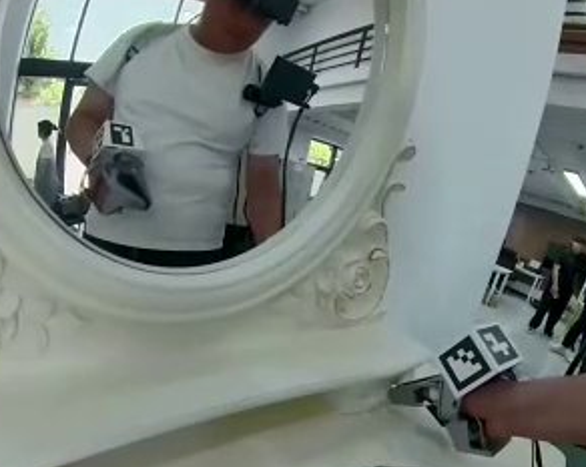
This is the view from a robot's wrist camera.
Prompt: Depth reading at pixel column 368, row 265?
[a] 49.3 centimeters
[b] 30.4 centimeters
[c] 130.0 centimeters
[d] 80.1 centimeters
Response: a

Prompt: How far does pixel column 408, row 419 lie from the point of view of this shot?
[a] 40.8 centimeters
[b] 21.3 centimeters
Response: a

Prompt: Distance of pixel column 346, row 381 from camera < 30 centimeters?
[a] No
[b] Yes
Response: a

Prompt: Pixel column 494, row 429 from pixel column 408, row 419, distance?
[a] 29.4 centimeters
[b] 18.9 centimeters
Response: b

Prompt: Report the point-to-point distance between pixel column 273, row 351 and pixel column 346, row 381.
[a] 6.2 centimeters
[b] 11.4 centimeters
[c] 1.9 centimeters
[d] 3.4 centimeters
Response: b

